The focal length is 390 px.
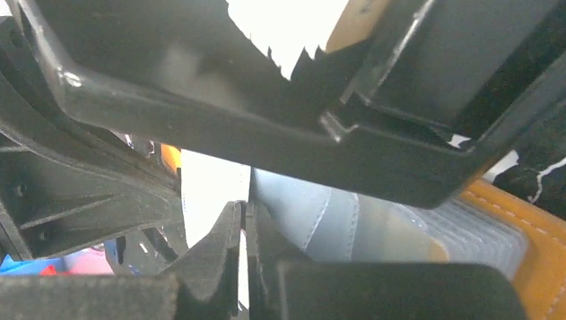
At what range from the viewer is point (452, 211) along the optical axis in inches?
3.50

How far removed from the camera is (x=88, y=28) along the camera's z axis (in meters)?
0.055

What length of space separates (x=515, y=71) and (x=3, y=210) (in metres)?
0.178

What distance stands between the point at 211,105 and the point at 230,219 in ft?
0.234

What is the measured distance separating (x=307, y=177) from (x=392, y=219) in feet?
0.134

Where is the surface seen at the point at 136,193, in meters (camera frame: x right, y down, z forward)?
(-0.069, 0.016, 0.179)

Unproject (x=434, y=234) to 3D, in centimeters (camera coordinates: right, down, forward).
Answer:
(3.1, 1.6, 8.4)

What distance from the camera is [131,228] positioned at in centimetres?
18.9

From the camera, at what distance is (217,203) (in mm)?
165

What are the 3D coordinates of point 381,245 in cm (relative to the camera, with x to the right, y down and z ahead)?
(2.4, 2.1, 9.9)

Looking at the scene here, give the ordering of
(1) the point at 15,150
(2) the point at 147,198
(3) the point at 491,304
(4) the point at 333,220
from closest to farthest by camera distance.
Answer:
(3) the point at 491,304 < (4) the point at 333,220 < (1) the point at 15,150 < (2) the point at 147,198

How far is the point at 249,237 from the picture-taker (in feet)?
0.341

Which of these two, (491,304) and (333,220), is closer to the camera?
(491,304)

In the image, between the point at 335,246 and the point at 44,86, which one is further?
the point at 44,86

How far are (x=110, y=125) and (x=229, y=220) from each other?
0.069 m

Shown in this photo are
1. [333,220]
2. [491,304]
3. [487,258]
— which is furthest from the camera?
[333,220]

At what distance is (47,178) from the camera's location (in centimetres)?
16.2

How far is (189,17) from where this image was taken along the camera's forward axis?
0.198 feet

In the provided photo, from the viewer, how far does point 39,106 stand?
156 mm

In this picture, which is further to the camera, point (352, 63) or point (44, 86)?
point (44, 86)

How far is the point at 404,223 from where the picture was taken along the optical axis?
0.300 feet

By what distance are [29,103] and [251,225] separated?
113mm
